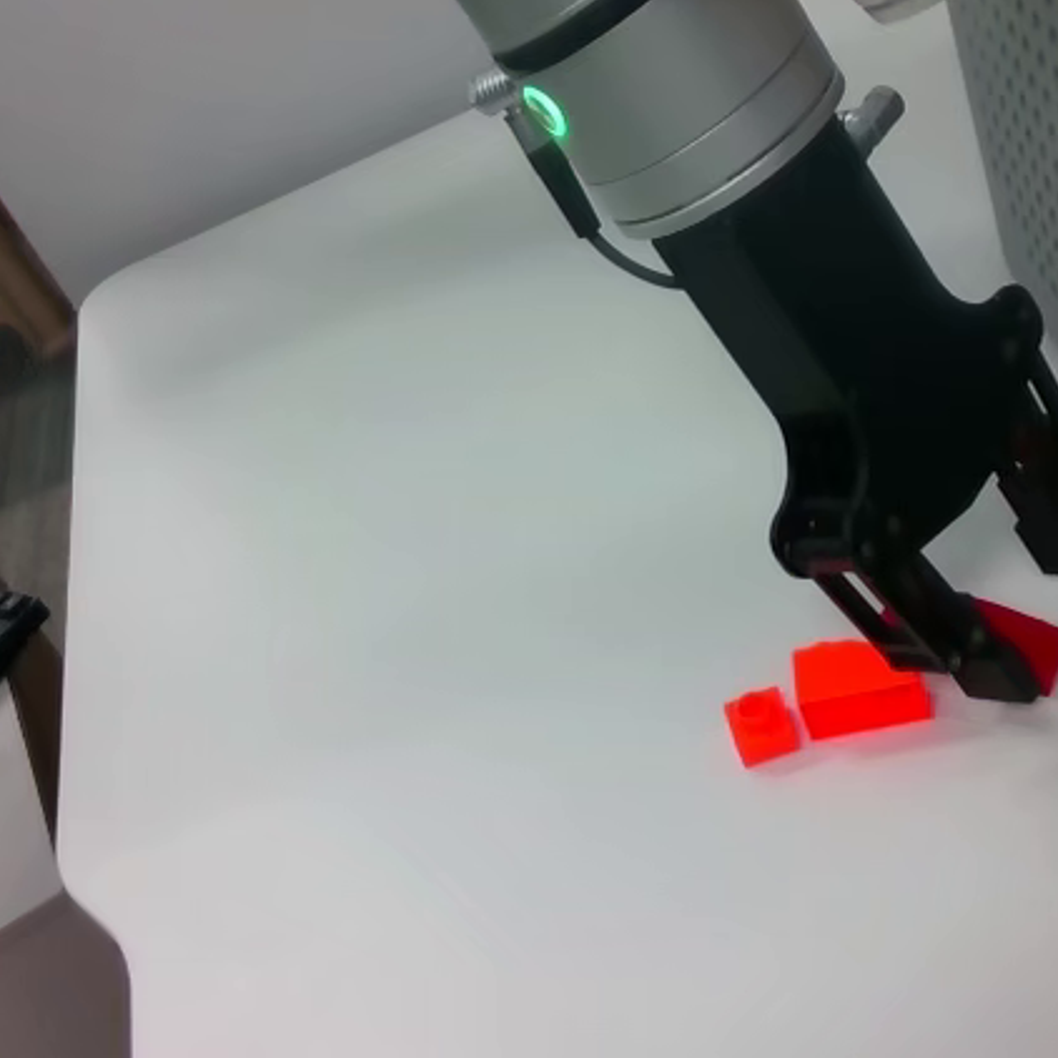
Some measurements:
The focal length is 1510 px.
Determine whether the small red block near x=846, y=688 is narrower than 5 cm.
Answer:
Yes.
